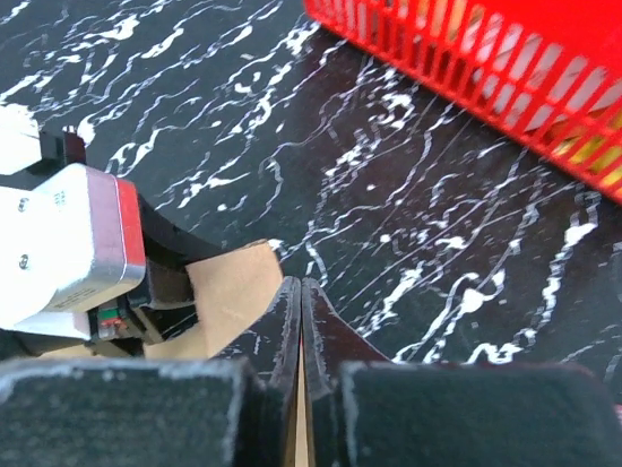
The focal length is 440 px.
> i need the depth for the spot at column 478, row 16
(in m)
0.323
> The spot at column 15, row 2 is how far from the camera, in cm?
49.1
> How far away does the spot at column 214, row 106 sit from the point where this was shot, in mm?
418
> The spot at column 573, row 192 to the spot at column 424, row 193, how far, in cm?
12.6
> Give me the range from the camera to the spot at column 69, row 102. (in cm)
42.4
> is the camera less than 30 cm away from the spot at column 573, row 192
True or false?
False.
